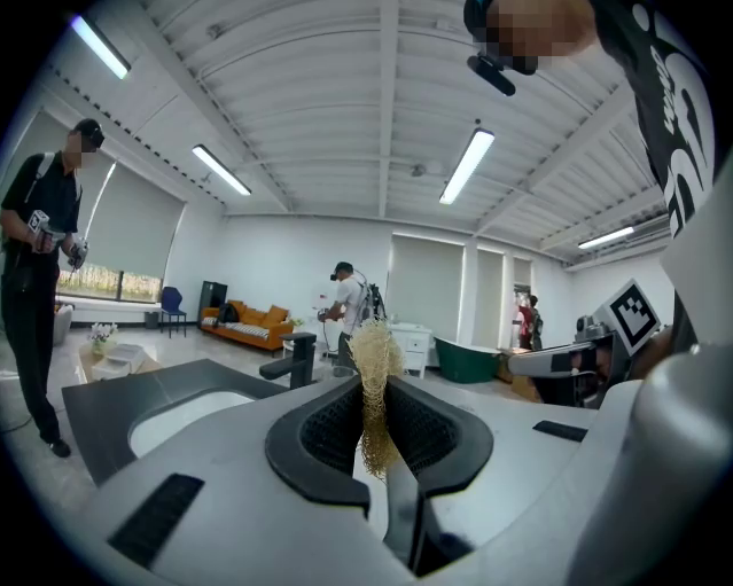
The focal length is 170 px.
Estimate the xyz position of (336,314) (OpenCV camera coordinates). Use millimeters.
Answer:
(-294, 216, 1704)

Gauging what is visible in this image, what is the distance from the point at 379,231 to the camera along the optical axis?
331.0 centimetres

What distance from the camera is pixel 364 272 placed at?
323.2cm

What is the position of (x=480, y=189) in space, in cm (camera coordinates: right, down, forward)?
(167.7, -154.2, 208.3)

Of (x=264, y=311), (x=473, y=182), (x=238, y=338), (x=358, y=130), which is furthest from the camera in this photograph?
(x=264, y=311)

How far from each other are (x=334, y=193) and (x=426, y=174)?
158.6 centimetres

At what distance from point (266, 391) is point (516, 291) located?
4667mm

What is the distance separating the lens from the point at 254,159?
1.918m

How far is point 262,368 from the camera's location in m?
0.292

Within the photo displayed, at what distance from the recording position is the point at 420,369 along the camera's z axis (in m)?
2.530

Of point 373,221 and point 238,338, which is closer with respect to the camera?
point 238,338

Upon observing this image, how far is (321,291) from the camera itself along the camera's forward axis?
9.546ft

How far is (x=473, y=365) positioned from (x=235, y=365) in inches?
134.86

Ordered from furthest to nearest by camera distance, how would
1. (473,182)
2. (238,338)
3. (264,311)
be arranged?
(264,311) → (238,338) → (473,182)

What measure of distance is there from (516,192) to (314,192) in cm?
326.1

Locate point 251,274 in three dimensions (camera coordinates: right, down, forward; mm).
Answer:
(-2385, -379, 3266)

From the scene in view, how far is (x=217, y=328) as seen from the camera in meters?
2.495

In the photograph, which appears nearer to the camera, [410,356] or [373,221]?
[410,356]

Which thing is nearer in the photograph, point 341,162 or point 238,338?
point 341,162

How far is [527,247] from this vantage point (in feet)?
9.604

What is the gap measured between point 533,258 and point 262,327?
19.789ft

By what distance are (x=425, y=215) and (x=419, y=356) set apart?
2.538 meters

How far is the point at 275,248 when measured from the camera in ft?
10.880
